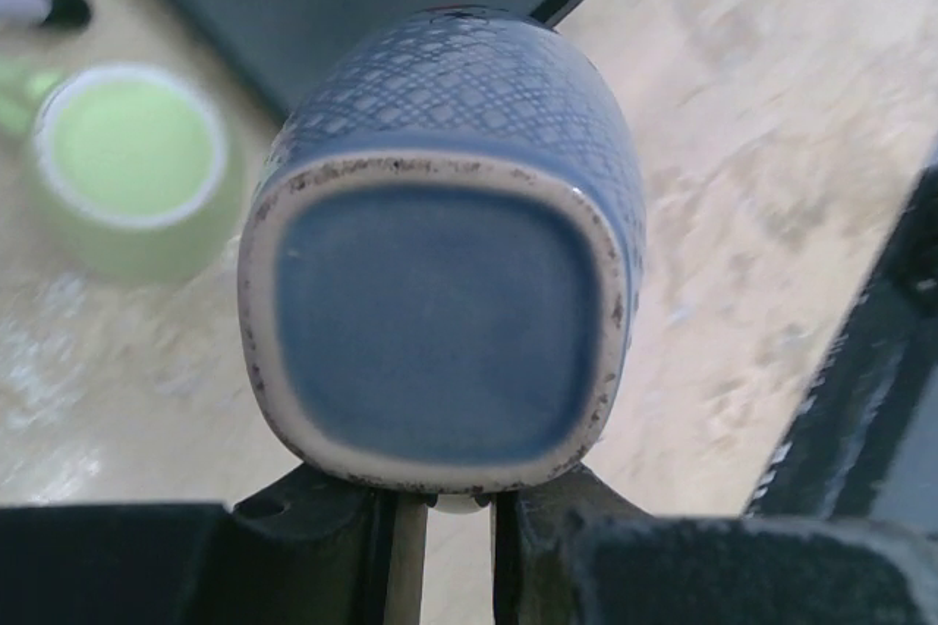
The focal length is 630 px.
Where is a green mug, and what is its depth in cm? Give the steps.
Position in the image: (134, 163)
Opposite edges: (33, 197), (191, 85)
Span in the image = sqrt((191 - 33)**2 + (197 - 85)**2) = 194 px
Physical span ~ 6.2 cm
Depth = focal length * physical span / span in the image = 630 * 6.2 / 194 = 20.1 cm
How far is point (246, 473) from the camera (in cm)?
31.0
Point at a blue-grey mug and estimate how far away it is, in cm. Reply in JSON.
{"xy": [444, 239], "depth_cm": 6.5}
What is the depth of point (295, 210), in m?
0.065
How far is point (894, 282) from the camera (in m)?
0.557
